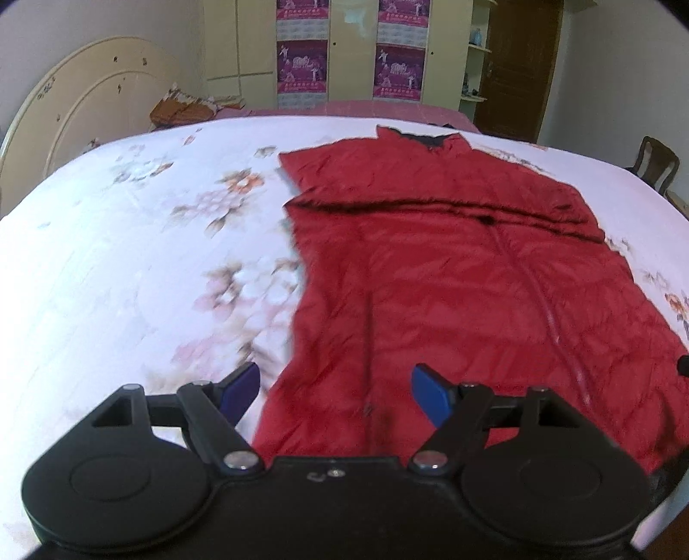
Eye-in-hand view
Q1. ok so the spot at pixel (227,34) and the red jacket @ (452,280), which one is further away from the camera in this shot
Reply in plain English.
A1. I think the spot at pixel (227,34).

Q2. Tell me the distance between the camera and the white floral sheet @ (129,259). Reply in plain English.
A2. Estimated at 11.1 inches.

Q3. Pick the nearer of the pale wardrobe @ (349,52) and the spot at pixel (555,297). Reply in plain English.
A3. The spot at pixel (555,297) sits closer.

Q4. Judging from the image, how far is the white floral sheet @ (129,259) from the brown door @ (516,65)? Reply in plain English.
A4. Roughly 130.8 inches in a straight line.

